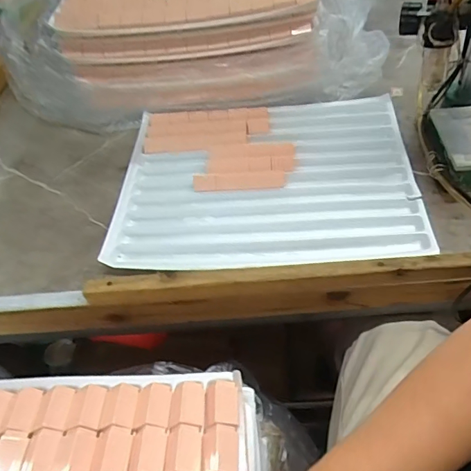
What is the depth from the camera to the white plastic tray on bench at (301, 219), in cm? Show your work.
Edges: (98, 253), (432, 230)
Physical size across the line of sight ~ 46.4 cm
Size in pixels = sqrt((432 - 98)**2 + (253 - 230)**2) = 335 px
Focal length ~ 430 px
Distance from the camera = focal length * physical size / size in pixels = 430 * 46.4 / 335 = 59.6 cm
